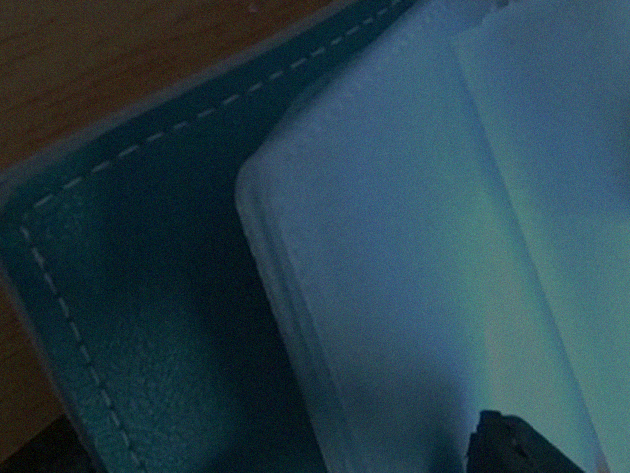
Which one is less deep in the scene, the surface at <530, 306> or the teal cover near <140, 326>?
The closer one is the teal cover near <140, 326>.

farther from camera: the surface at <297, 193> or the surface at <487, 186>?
The surface at <487, 186> is farther.

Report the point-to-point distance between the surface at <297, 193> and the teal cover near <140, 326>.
They're about 2.0 centimeters apart.

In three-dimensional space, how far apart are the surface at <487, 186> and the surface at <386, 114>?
Just about 2.3 centimeters.

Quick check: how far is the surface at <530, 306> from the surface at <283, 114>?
I get 4.8 centimeters.

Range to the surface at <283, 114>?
That's 7.8 centimeters.

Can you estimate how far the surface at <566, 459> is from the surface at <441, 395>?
About 1.5 centimeters apart.

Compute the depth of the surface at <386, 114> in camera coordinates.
Looks like 8.1 centimeters.

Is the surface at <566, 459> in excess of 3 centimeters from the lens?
Yes.

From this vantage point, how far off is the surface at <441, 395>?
The camera is 9.2 centimeters from the surface at <441, 395>.

